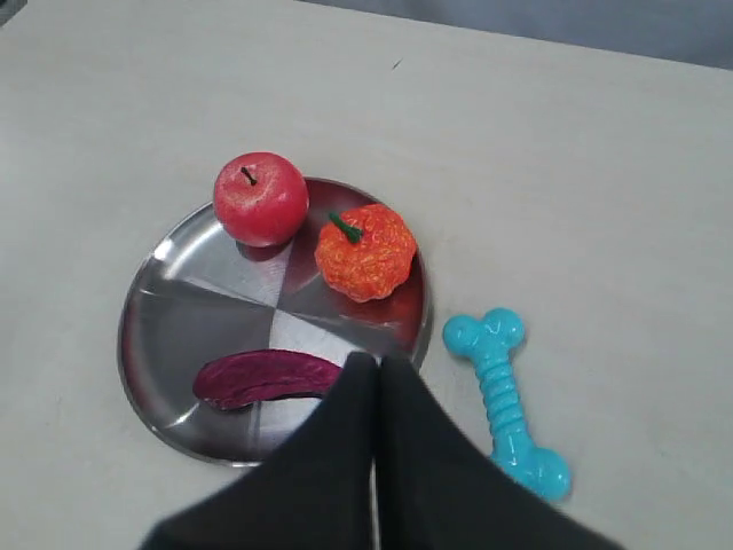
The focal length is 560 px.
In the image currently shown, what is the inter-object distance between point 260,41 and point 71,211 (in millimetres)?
297

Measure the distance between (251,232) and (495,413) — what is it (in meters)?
0.240

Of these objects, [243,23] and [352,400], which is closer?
[352,400]

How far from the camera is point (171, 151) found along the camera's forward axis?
61.7 cm

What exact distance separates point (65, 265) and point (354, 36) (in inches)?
15.85

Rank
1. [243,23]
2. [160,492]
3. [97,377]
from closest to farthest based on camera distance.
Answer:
1. [160,492]
2. [97,377]
3. [243,23]

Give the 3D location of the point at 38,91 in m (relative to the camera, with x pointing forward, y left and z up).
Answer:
(0.721, 0.414, 0.203)

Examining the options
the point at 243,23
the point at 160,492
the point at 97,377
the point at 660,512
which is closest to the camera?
the point at 660,512

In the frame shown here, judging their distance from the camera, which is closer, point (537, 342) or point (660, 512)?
point (660, 512)

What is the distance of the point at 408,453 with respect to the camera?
0.079 metres

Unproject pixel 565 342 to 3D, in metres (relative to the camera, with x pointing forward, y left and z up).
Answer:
(0.426, -0.150, -0.068)

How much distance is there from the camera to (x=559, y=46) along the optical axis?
1.958 ft

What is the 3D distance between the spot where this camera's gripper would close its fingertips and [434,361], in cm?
32.4

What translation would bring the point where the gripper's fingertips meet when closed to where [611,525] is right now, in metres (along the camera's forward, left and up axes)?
(0.237, -0.152, -0.138)

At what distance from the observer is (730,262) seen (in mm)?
437

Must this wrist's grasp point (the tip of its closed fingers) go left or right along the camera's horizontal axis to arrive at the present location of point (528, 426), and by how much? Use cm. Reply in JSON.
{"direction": "right", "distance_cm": 11.2}

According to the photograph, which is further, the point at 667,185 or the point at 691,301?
the point at 667,185

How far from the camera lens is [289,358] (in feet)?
1.390

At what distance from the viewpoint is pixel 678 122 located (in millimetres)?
517

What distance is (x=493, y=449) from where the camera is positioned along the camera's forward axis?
375 millimetres

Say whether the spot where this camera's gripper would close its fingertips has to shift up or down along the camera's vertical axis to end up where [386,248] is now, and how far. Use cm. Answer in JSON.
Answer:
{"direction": "up", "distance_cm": 3.6}

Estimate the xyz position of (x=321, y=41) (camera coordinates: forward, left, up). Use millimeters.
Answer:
(673, 53, 249)

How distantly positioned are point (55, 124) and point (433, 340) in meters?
0.531

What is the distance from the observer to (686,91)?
0.535 metres

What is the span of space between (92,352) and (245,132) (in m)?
0.269

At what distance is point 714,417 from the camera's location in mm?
381

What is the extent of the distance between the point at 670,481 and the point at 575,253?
0.583 feet
